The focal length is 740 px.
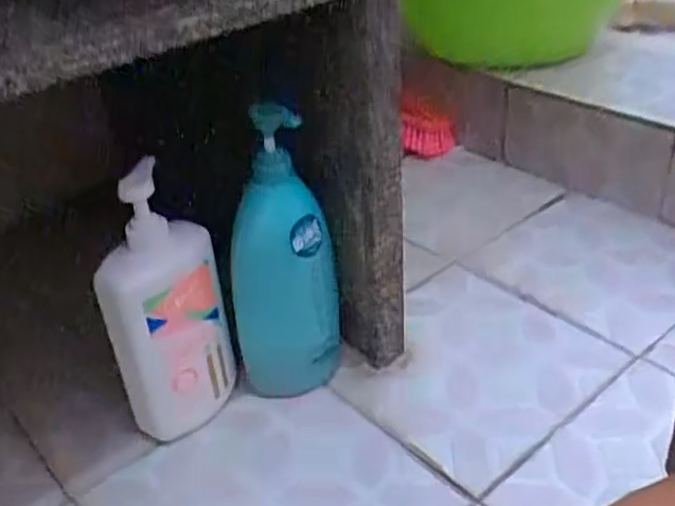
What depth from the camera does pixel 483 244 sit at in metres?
0.896

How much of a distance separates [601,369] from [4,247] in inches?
21.19

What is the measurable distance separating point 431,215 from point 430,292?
154 millimetres

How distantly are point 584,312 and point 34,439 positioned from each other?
0.547 meters

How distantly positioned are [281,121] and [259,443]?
0.285 m

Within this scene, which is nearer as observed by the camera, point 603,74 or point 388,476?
point 388,476

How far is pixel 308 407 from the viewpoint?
2.286ft

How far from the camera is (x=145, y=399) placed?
2.178ft

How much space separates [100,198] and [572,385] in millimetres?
457

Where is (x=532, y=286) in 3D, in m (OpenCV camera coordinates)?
(0.215, 0.037, 0.810)

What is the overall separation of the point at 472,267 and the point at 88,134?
46.9cm

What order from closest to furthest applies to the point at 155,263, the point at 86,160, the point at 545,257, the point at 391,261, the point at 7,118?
the point at 7,118, the point at 86,160, the point at 155,263, the point at 391,261, the point at 545,257

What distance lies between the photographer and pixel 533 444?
64.9 centimetres

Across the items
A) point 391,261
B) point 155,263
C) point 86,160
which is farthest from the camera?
point 391,261

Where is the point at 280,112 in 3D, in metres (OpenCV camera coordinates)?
(-0.046, -0.114, 0.600)

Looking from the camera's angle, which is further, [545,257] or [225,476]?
[545,257]

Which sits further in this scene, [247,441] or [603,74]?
[603,74]

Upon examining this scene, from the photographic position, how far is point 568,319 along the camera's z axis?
77.0 centimetres

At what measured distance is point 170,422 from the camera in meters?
0.680

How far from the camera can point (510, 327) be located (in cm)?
76.9

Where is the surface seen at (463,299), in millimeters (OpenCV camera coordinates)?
(137, 50, 799)

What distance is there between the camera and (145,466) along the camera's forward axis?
2.126ft

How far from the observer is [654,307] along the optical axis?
0.770 meters
